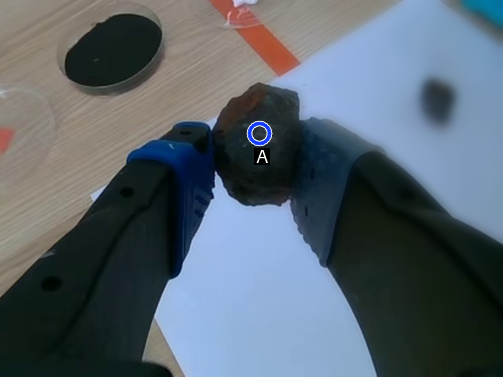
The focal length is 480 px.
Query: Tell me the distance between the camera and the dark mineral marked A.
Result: about 12.4 cm
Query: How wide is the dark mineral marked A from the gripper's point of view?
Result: about 2.3 cm
